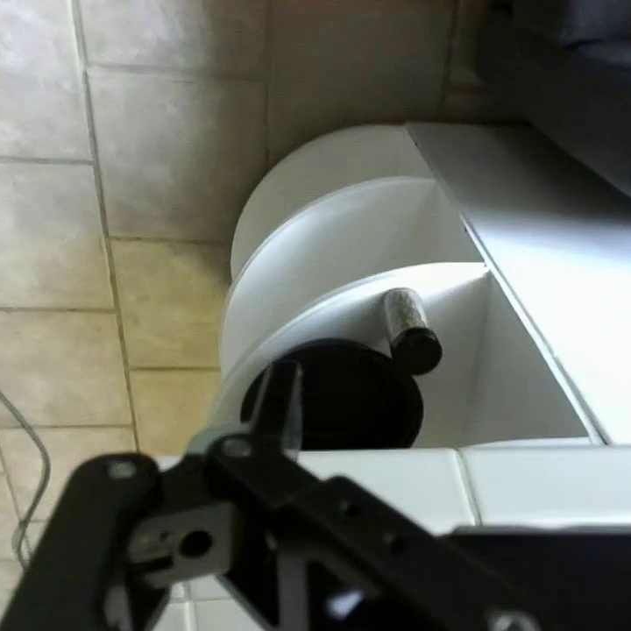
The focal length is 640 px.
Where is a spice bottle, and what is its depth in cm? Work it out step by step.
Pixel: (410, 330)
Edges: (388, 340), (427, 322)
Apparent span = sqrt((427 - 388)^2 + (340 - 322)^2) = 43 px
Physical span ≈ 3.8 cm
Depth = focal length * physical span / apparent span = 640 * 3.8 / 43 = 56.6 cm
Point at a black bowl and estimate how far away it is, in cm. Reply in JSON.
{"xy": [356, 403], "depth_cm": 69.0}
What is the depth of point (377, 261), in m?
0.91
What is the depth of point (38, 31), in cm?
103.4
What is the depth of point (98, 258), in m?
1.25
